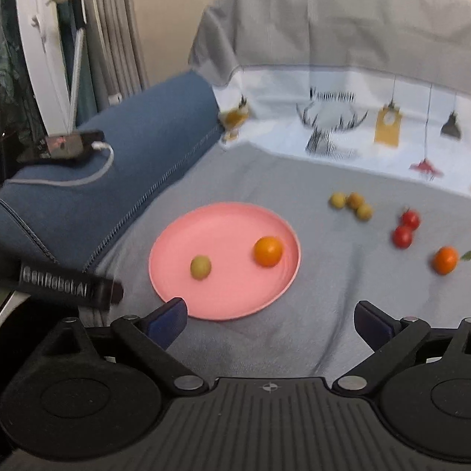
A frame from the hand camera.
[request] Would making a life-size cutout of the pink plate at (221,296) as large as the orange at (268,251) really is require scaling it down?
[A] no [B] yes
[reply] [B] yes
[request] Would it be a mistake to say the pink plate at (221,296) is smaller than the orange at (268,251)?
[A] yes [B] no
[reply] [A] yes
